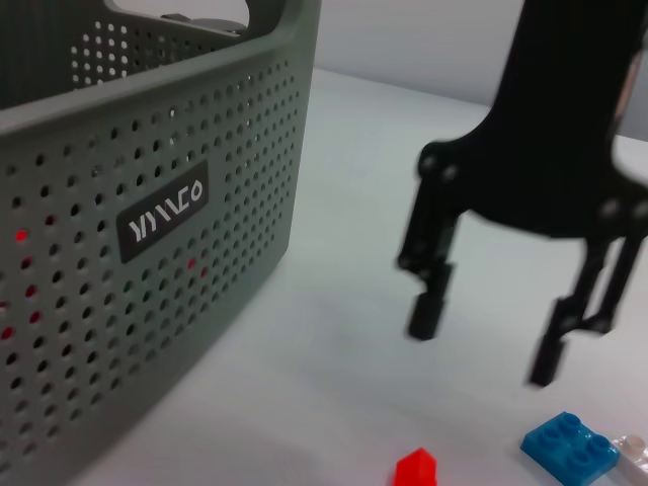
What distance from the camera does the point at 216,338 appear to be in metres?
0.34

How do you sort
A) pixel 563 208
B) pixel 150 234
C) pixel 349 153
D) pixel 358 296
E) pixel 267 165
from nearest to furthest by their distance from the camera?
pixel 563 208
pixel 150 234
pixel 267 165
pixel 358 296
pixel 349 153

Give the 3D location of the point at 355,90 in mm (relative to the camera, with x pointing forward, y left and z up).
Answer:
(790, -49, 200)

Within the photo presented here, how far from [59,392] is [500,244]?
0.34 metres

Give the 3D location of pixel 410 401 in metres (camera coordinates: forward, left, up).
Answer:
(0.312, -0.047, -0.078)

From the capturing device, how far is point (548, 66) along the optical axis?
19.1 centimetres

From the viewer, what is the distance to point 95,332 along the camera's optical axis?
0.23 meters

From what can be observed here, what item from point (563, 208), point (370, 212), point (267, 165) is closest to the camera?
point (563, 208)

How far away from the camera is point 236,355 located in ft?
1.08

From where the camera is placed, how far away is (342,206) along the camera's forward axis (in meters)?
0.50

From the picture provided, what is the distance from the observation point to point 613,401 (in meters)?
0.33

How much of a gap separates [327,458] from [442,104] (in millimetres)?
582

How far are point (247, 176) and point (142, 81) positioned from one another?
0.10 metres

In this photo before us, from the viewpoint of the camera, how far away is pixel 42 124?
0.553ft

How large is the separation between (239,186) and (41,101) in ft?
0.43

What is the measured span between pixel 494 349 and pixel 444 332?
0.096 feet

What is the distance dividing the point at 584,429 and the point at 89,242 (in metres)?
0.24

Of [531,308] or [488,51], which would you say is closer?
[531,308]

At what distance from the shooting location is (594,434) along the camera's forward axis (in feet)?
0.97

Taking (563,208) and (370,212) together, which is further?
(370,212)

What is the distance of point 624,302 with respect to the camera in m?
0.41

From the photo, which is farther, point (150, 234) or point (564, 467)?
point (564, 467)

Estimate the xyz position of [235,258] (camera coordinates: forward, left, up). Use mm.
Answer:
(317, 42, -6)
